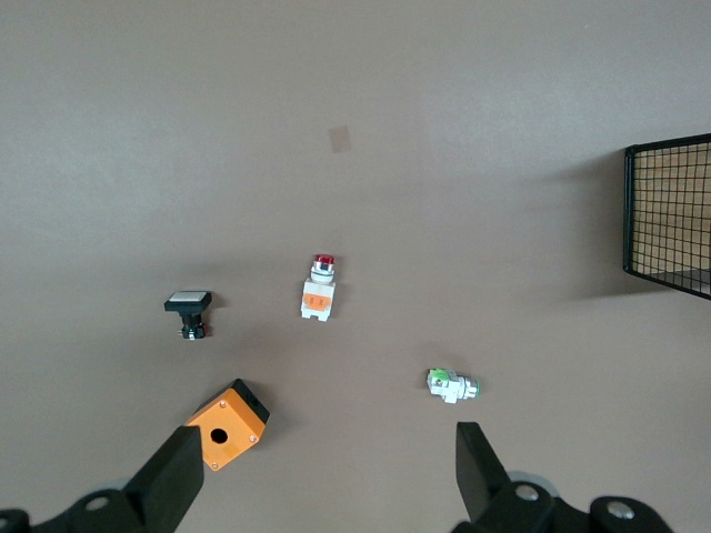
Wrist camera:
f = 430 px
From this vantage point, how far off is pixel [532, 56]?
Roughly 50.0 cm from the viewpoint.

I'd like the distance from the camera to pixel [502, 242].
Somewhere near 54.4 cm.

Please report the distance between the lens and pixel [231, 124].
52.2 cm.

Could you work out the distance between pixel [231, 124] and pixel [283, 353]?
About 30.0 cm, straight-line.

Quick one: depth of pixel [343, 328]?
The camera is 57.2 cm from pixel [343, 328].

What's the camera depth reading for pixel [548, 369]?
Around 57.7 cm.

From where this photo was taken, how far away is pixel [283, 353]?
That's 58.1 cm.

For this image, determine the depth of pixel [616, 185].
Somewhere near 52.8 cm.

